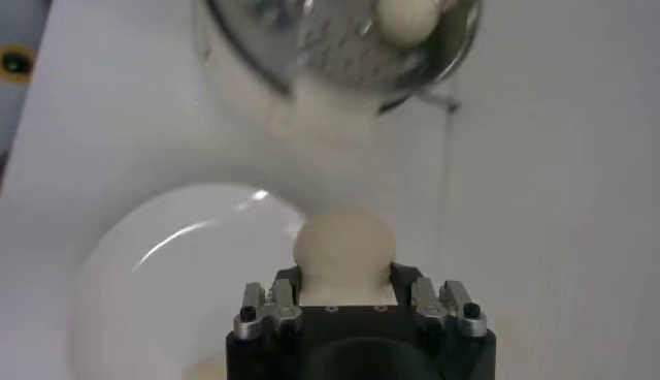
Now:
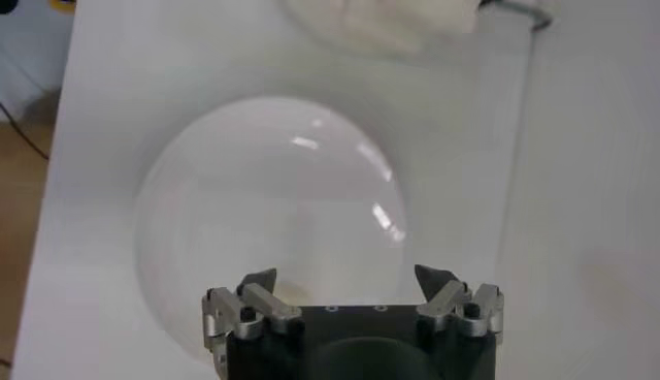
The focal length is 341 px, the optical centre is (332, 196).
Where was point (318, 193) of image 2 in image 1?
[254, 265]
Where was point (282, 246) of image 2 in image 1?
[218, 317]
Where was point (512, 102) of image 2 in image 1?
[433, 172]
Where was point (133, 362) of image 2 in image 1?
out of view
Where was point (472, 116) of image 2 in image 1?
[398, 186]
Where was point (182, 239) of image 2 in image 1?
[117, 317]
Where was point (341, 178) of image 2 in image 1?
[276, 249]
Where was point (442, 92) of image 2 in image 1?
[370, 166]
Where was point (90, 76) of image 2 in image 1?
[31, 167]
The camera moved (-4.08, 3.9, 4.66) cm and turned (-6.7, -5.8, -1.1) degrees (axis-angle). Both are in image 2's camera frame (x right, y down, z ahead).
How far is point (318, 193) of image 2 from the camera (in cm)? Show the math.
Match in image 1: (254, 265)
Lens distortion: small
With the camera's turn undone = (254, 265) rotated by (6.7, 5.8, 1.1) degrees = (290, 222)
Parallax in y = 222 - 193 = 29 px
Pixels from centre = 222 - 196 = 26 px
Depth = (focal length · move down - pixels from centre · move ahead) / parallax = (341 · 3.9 - 26 · 4.66) / 29 = (1329.9 - 121.16) / 29 = 1208.74 / 29 = 41.7 cm
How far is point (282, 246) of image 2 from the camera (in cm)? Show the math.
Match in image 1: (218, 317)
Lens distortion: small
With the camera's turn undone = (218, 317) rotated by (6.7, 5.8, 1.1) degrees = (257, 269)
Parallax in x = 257 - 282 = -25 px
Pixels from centre = 257 - 332 = -75 px
Depth = (focal length · move right - pixels from centre · move ahead) / parallax = (341 · (-4.08) - (-75) · 4.66) / (-25) = (-1391.28 - (-349.5)) / (-25) = -1041.78 / (-25) = 41.7 cm
